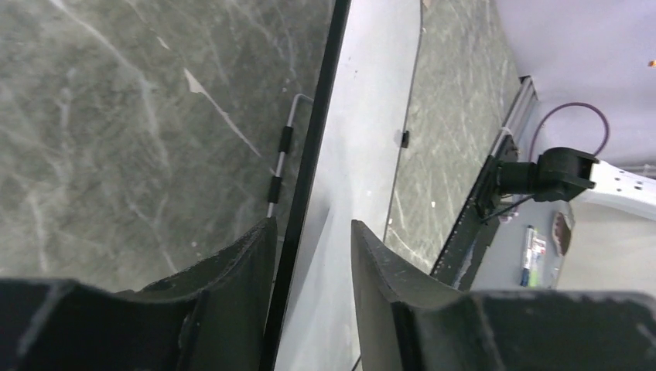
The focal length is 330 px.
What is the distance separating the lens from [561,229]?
36.53 inches

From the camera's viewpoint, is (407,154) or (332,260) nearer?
(332,260)

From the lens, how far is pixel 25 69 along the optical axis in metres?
0.214

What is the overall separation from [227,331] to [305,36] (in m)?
0.340

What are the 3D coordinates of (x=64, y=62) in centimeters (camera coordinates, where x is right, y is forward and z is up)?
(-18.0, 22.6, 8.5)

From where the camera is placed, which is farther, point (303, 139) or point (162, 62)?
point (303, 139)

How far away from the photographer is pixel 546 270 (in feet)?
2.850

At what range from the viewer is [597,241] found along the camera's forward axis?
45.57 inches

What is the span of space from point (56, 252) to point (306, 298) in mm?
195

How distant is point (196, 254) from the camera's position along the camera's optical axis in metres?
0.288

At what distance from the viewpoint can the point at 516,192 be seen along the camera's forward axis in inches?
24.67

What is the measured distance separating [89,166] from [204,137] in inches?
3.45

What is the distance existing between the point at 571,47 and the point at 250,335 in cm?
84.7

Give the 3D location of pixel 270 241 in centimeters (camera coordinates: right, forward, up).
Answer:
(-2.2, 13.0, -2.1)

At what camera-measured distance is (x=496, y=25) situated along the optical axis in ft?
2.157

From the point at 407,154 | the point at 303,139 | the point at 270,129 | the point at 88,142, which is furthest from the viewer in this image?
the point at 407,154

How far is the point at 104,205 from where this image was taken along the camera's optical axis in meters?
0.243
